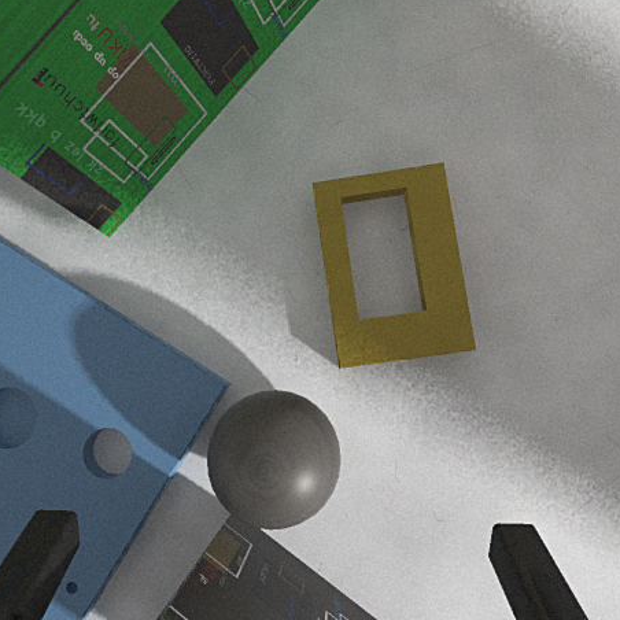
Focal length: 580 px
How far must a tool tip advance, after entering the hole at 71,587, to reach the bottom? 0.3 cm
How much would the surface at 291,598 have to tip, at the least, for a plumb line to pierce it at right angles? 90 degrees
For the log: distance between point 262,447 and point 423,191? 10.3 cm
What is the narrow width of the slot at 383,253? 2.3 cm
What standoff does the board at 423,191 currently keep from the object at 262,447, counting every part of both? 1.5 cm
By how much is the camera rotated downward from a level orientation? 85 degrees
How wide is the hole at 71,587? 0.4 cm
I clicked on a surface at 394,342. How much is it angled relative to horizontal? 0 degrees
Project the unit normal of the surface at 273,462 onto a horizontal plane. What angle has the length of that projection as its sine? 9 degrees
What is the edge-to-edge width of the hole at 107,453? 1.8 cm
